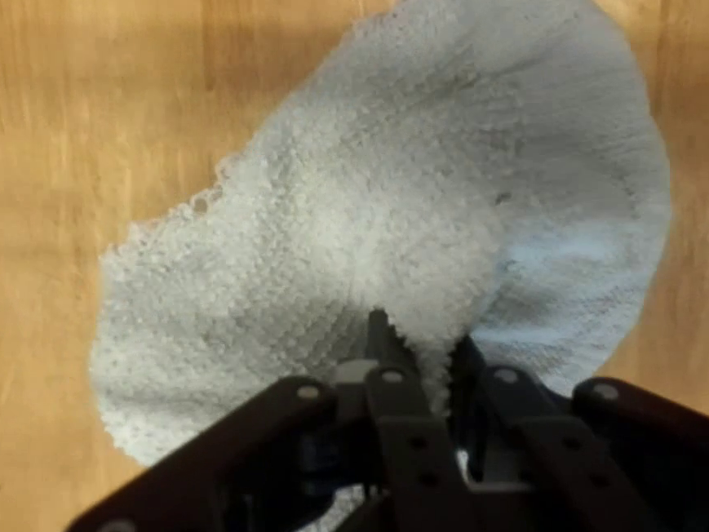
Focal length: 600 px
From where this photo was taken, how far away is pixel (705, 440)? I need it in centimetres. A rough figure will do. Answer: roughly 11 centimetres
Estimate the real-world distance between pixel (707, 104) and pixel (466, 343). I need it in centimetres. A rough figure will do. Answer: roughly 25 centimetres
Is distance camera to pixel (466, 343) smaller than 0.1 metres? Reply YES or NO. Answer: NO
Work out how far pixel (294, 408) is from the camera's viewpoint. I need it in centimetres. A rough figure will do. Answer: roughly 11 centimetres
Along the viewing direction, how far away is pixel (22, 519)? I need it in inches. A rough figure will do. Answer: roughly 14 inches
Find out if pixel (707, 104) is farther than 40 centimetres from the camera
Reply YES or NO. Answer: NO
